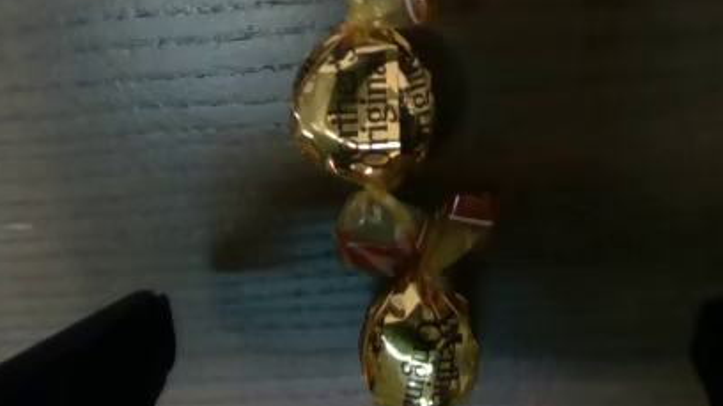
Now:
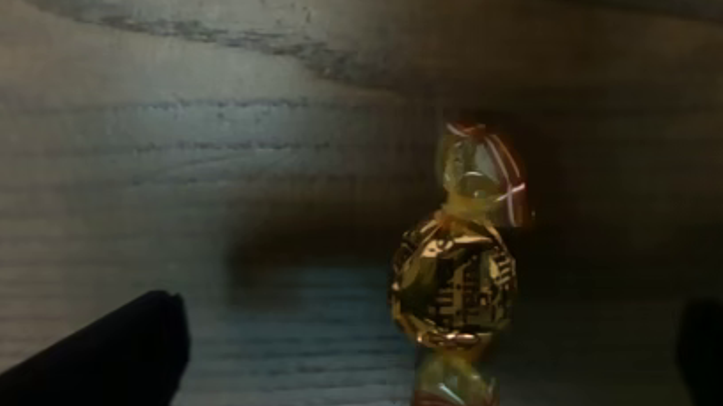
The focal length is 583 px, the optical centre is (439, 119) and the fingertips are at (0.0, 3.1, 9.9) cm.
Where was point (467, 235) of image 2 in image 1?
[371, 45]
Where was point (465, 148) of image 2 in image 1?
out of view
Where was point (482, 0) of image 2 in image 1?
out of view
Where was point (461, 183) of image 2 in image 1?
out of view
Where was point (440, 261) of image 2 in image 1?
[340, 73]
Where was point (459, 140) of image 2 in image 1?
out of view
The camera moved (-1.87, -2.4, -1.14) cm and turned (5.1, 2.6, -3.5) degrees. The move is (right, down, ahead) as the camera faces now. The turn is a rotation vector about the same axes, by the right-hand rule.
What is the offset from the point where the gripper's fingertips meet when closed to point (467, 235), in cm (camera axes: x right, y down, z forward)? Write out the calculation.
In image 1: (371, 45)
Lens distortion: small
Corrected for the turn = (371, 45) rotated by (-5.1, -2.6, 3.5) degrees = (348, 92)
Disparity in y = 92 - 235 = -143 px
Pixels from centre = 92 - 119 = -27 px
Depth = (focal length * move down - pixels from centre * move ahead) / disparity = (583 * (-2.4) - (-27) * (-1.14)) / (-143) = (-1399.2 - 30.78) / (-143) = -1429.98 / (-143) = 10.0 cm
Right of the camera = (x - centre x) * depth / focal length = (467 - 439) * 10.0 / 583 = 0.5 cm
Down from the camera = (y - centre y) * depth / focal length = (235 - 119) * 10.0 / 583 = 2.0 cm
From the fingertips = (right, down, depth) - fingertips = (0.5, 2.0, 10.0) - (0.0, 3.1, 9.9) = (0.5, -1.1, 0.1) cm
If I closed now, would that point be between the fingertips? maybe
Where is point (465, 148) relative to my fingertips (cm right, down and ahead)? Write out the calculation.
In image 1: out of view, so can't triangulate
Depth ~ 9.8 cm
Right of the camera = (x - centre x) * depth / focal length = (465 - 439) * 9.8 / 583 = 0.4 cm
Down from the camera = (y - centre y) * depth / focal length = (148 - 119) * 9.8 / 583 = 0.5 cm
From the fingertips = (right, down, depth) - fingertips = (0.4, 0.5, 9.8) - (0.0, 3.1, 9.9) = (0.4, -2.6, -0.1) cm
If I closed now, would that point be between the fingertips? no
